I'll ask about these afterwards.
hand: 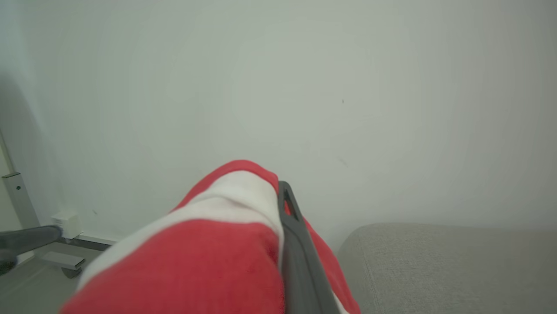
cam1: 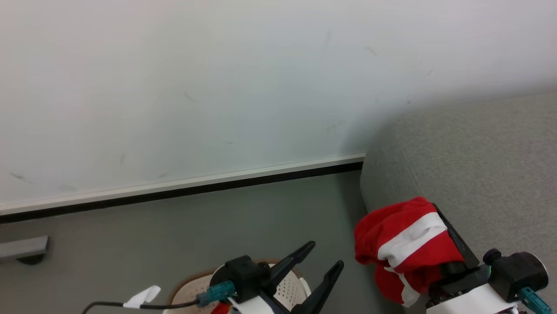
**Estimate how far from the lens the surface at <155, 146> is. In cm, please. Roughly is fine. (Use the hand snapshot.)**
66 centimeters

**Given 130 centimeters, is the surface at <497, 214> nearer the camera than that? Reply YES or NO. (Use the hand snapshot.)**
YES

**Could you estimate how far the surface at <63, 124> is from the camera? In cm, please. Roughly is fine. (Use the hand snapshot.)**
70 centimeters

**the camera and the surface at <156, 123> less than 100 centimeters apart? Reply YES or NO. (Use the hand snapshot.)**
YES

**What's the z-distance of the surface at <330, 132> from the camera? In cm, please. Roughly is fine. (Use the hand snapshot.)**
56 centimeters

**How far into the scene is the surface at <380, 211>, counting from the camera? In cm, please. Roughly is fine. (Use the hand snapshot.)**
61 centimeters

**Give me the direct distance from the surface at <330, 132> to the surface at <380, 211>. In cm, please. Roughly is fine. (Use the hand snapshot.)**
27 centimeters

